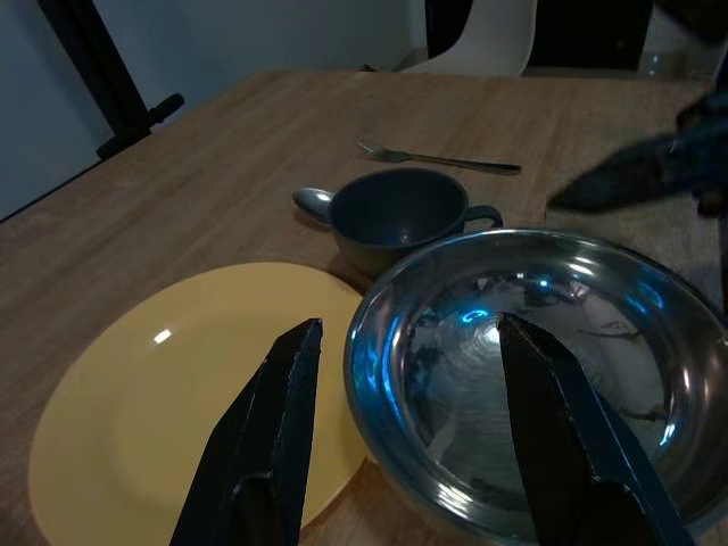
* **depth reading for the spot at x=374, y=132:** 22 inches
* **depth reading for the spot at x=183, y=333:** 13 inches
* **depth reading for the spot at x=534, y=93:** 23 inches
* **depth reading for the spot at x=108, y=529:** 9 inches
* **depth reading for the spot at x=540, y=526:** 3 inches
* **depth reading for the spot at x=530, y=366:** 3 inches
